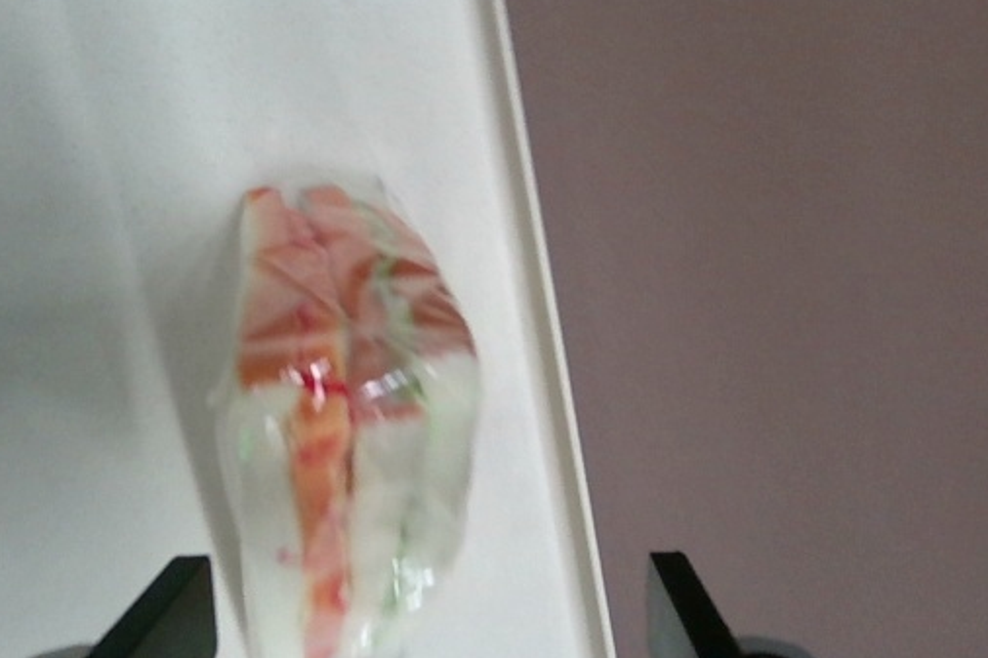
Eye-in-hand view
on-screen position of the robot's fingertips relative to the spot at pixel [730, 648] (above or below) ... Above.
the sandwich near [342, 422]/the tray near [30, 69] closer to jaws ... The sandwich.
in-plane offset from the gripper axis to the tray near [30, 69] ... Left: 11.8 cm, up: 11.1 cm.
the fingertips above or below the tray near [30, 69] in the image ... Below.
